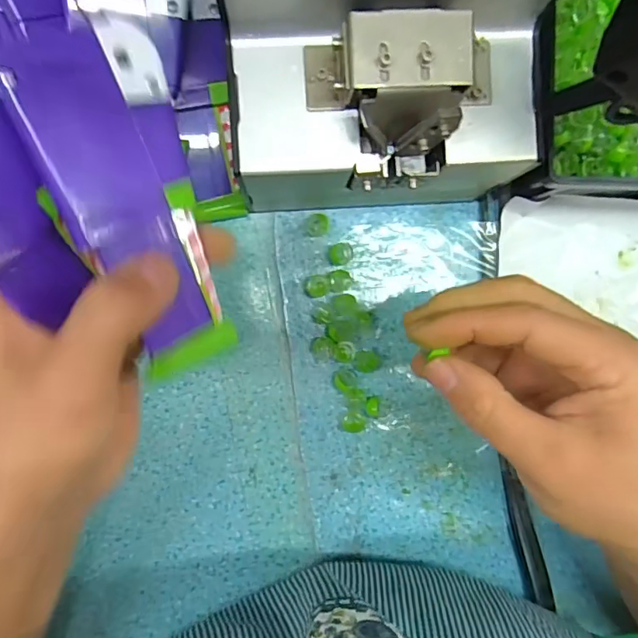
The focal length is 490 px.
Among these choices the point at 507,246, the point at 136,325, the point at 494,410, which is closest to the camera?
the point at 136,325

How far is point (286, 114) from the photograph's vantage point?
0.633 ft

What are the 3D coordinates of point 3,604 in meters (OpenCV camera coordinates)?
(-0.120, 0.108, 0.187)

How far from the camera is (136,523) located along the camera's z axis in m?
0.275

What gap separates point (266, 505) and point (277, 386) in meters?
0.068

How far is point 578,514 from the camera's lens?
18.0 centimetres

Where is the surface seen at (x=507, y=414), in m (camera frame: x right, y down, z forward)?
(0.070, 0.036, 0.183)

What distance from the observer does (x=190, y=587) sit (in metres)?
0.278

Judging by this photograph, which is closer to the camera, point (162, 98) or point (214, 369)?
point (162, 98)

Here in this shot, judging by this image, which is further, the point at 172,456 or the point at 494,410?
the point at 172,456

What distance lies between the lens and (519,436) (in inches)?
7.14

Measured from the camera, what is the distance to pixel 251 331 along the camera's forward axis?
275 mm

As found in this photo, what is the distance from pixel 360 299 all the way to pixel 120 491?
170 mm

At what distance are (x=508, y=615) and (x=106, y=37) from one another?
0.327m

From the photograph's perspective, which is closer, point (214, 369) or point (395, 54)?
point (395, 54)

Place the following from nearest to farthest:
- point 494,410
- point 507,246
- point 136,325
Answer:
point 136,325
point 494,410
point 507,246

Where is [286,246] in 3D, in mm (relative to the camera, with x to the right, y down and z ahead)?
(-18, -40, 274)

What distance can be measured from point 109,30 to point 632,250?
28.3 cm

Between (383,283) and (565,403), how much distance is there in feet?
0.393

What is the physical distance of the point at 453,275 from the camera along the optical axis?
10.97 inches

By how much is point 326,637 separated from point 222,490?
0.376ft

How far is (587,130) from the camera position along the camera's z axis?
23.9 cm

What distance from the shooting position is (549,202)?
0.271 metres
